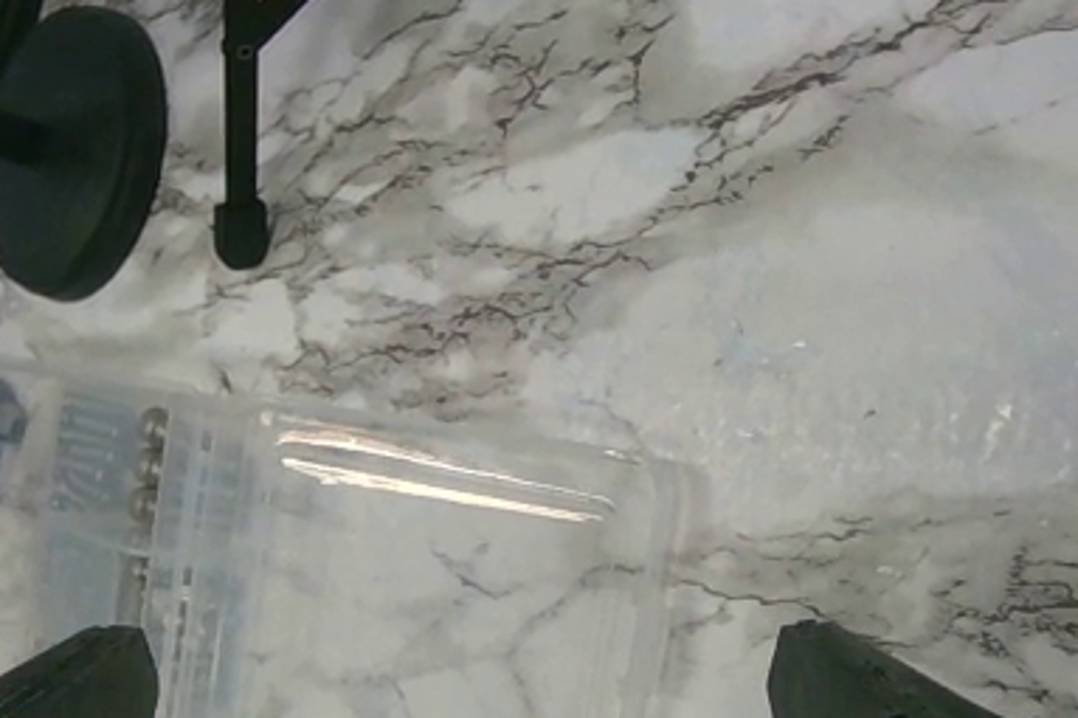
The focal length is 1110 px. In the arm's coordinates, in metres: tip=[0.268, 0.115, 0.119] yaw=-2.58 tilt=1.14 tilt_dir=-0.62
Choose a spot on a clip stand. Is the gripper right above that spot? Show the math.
Clip stand: pixel (68, 136)
Spot straight below the gripper: (802, 640)
Offset right in the image ≈ -0.261 m
Offset up in the image ≈ 0.183 m
Image right, in the arm's axes = (cos(yaw), sin(yaw)) = (cos(-2.58), sin(-2.58)) = (-0.846, -0.533)
Image up, in the arm's axes = (-sin(yaw), cos(yaw)) = (0.533, -0.846)
Move = offset right * image right + offset up * image up = -0.261 * (-0.846, -0.533) + 0.183 * (0.533, -0.846) = (0.318, -0.016) m
Goal = tip + move = (0.268, 0.115) + (0.318, -0.016) = (0.586, 0.099) m
Length of the move = sqrt(0.318^2 + (-0.016)^2) = 0.318 m
Lined up (within 0.02 m)? 0.318 >= 0.02, so no
